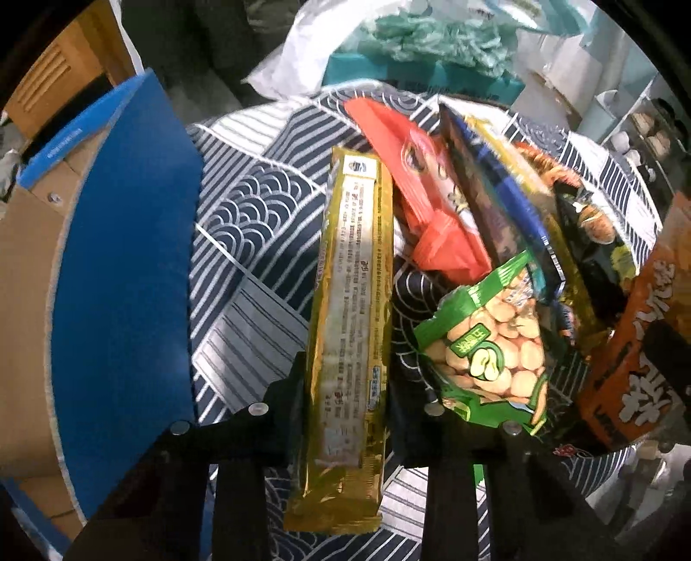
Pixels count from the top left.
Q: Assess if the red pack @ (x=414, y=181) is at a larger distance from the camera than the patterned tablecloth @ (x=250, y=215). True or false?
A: false
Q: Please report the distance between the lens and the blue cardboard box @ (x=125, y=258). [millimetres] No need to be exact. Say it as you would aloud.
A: one hundred two millimetres
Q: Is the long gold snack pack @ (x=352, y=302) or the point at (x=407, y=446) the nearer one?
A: the point at (x=407, y=446)
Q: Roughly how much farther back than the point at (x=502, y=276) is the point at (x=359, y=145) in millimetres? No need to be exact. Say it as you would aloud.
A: fifty-nine millimetres
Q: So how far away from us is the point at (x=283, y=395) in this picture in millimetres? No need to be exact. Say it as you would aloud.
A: eighty-four millimetres
